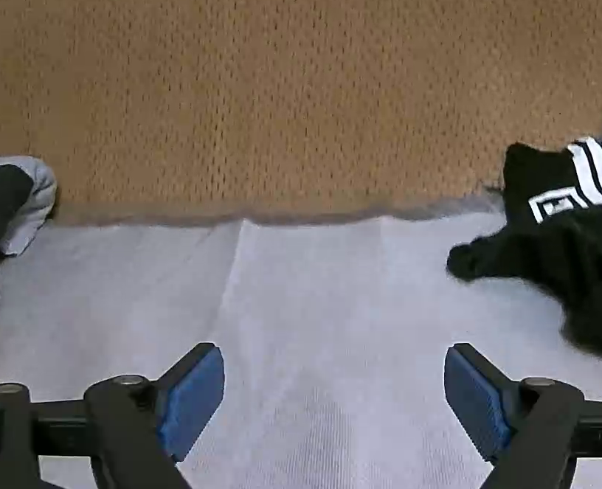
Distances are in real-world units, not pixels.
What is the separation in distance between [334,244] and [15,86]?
568mm

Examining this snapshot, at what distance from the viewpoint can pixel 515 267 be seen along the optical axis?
58.1cm

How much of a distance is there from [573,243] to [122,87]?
63.0 cm

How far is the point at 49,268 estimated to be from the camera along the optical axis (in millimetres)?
696

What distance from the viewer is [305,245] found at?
701mm

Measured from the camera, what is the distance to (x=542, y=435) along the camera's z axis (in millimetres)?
76

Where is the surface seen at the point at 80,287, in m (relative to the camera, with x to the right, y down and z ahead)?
(-0.273, 0.054, 0.652)

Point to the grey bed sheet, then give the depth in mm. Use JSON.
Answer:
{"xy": [319, 296], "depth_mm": 603}

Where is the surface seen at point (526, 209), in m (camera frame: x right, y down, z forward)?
(0.279, -0.042, 0.654)

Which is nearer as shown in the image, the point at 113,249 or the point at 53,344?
the point at 53,344

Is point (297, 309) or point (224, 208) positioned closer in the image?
point (297, 309)

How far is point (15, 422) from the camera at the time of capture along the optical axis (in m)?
0.077

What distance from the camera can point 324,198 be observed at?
774 millimetres

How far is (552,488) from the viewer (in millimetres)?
62

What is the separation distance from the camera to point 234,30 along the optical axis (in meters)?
0.717

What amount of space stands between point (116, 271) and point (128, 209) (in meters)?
0.165

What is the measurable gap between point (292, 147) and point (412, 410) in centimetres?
42.5

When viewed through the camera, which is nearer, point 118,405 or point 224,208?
point 118,405
